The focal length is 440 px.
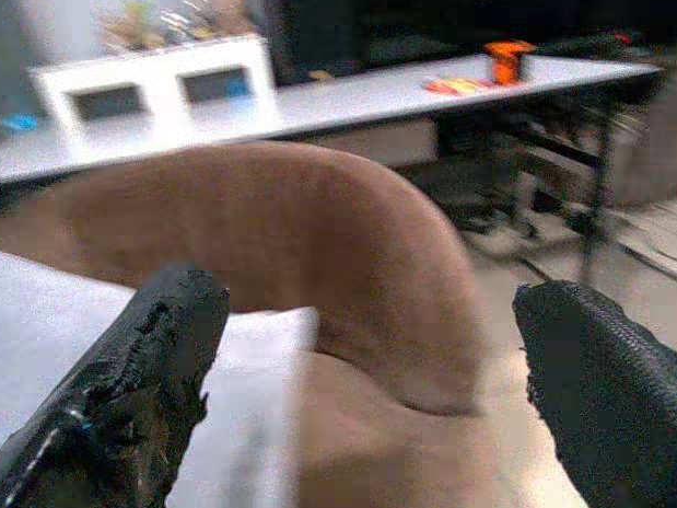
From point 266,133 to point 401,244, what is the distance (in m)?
0.431

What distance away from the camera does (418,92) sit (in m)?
1.076

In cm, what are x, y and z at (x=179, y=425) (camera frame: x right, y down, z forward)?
(-2.6, 2.8, 7.4)

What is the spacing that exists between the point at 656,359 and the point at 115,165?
0.896 meters

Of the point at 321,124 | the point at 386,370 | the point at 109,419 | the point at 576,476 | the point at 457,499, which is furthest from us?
the point at 321,124

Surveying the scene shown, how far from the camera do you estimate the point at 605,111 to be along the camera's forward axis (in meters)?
1.067

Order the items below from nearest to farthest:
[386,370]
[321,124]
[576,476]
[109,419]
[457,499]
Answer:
[109,419] → [576,476] → [457,499] → [386,370] → [321,124]

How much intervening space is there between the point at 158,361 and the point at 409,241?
22.31 inches

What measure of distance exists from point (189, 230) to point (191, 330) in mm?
723

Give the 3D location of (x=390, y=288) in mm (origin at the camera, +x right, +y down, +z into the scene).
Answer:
(72, 48, 621)

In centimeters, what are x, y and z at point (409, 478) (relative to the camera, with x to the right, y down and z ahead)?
(8.8, 28.0, 55.9)

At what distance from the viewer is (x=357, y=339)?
2.328ft

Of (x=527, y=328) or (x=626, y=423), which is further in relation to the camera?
(x=527, y=328)

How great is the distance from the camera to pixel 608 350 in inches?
2.84

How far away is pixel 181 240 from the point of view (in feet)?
2.500

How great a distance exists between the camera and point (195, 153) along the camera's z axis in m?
0.809

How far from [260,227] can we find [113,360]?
70.7cm

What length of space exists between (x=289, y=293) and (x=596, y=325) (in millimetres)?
709

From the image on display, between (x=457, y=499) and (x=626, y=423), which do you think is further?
(x=457, y=499)

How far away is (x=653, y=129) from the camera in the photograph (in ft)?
3.306

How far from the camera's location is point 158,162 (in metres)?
0.801

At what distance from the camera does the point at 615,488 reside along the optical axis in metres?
0.072

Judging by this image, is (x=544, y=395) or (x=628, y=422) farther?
(x=544, y=395)
